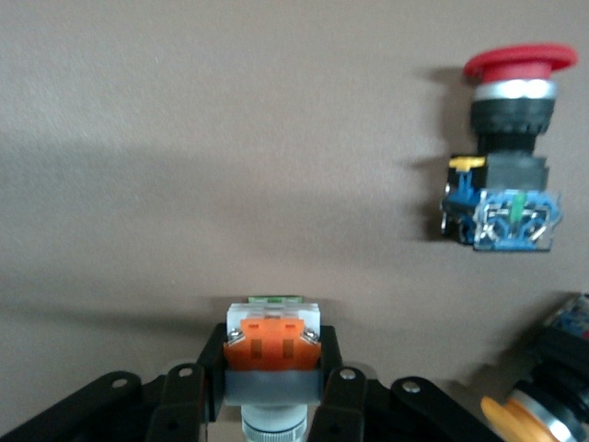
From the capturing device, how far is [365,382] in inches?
4.53

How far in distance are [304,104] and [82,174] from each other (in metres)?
0.10

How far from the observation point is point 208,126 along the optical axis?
0.484 ft

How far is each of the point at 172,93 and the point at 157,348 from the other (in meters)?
0.11

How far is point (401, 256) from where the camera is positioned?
0.17 metres

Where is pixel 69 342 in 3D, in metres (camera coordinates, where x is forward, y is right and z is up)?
(0.154, -0.099, -0.051)

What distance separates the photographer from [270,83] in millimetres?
148

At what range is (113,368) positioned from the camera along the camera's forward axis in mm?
158

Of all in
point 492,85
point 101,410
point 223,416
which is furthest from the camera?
point 223,416

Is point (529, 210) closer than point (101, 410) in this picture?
No

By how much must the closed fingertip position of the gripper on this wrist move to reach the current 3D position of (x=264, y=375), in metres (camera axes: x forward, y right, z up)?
(-0.028, -0.002, 0.005)

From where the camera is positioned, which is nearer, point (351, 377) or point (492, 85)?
point (351, 377)

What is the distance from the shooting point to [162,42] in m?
0.14

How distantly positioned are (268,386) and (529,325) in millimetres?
135

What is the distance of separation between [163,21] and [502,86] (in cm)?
13.5

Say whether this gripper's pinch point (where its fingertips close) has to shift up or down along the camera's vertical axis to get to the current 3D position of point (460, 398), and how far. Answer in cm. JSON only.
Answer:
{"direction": "down", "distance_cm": 2.6}

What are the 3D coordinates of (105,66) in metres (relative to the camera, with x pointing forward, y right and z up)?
(0.140, -0.076, 0.063)

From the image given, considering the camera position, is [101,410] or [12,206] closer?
[101,410]

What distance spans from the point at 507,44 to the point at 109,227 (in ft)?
0.62

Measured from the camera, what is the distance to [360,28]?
0.15m

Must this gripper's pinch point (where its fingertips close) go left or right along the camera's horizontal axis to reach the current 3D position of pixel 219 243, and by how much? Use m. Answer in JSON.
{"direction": "left", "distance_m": 0.023}

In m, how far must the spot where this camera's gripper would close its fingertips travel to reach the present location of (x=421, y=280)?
0.08

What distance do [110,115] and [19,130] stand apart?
0.04m

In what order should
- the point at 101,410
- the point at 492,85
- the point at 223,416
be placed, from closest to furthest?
the point at 101,410 < the point at 492,85 < the point at 223,416

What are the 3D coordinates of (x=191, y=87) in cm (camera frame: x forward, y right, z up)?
(14.5, -4.3, 5.6)

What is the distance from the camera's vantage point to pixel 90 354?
156 mm

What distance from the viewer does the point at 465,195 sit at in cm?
14.7
